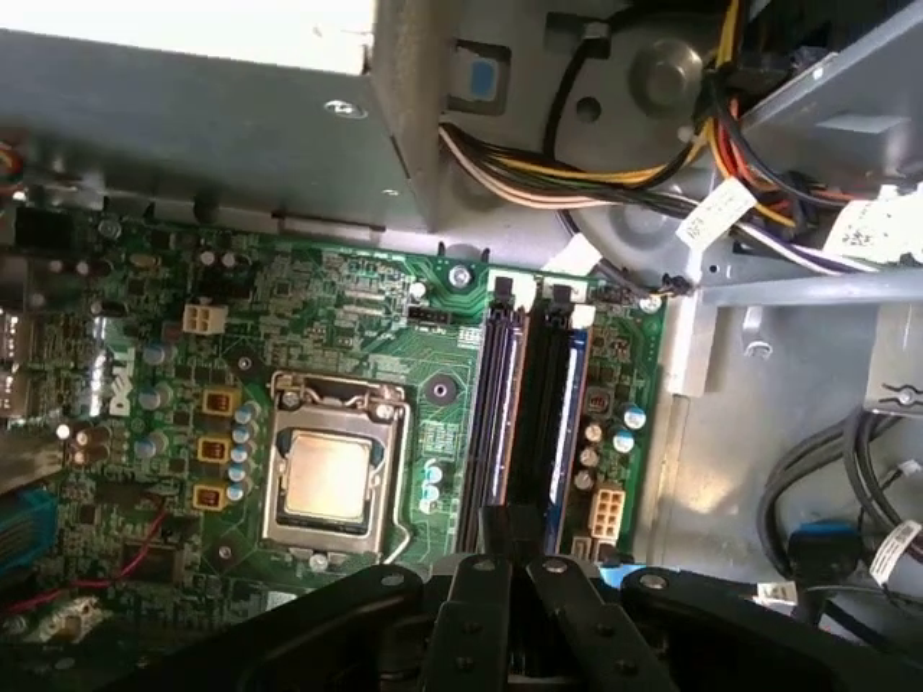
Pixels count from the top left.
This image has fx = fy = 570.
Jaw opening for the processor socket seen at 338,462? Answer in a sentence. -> For the processor socket seen at 338,462, the width is 50 millimeters.
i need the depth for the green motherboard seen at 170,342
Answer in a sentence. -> Relative to the camera, the green motherboard seen at 170,342 sits at a depth of 213 millimeters.
